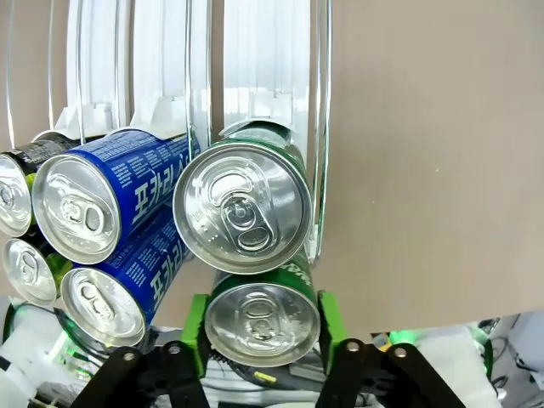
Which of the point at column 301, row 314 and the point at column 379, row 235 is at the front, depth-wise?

the point at column 301, row 314

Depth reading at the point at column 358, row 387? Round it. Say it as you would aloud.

nine centimetres

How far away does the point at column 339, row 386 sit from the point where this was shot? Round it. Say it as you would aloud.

nine centimetres

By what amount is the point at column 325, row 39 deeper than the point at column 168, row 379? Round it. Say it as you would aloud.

eleven centimetres

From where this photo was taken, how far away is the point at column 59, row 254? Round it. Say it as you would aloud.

sixteen centimetres

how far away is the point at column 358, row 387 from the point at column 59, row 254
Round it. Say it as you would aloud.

eighteen centimetres

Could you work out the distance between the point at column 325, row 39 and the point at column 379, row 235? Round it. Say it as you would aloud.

seventeen centimetres

